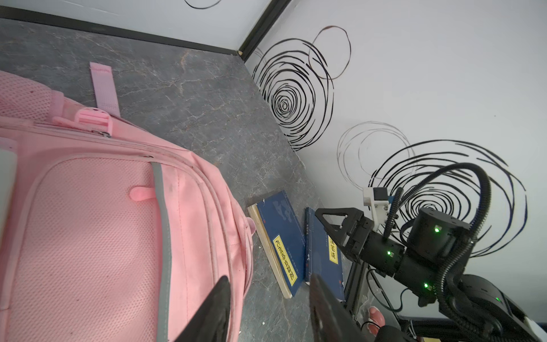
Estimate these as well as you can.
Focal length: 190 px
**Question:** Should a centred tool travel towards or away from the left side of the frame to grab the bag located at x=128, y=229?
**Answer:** towards

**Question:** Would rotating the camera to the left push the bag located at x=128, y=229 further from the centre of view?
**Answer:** no

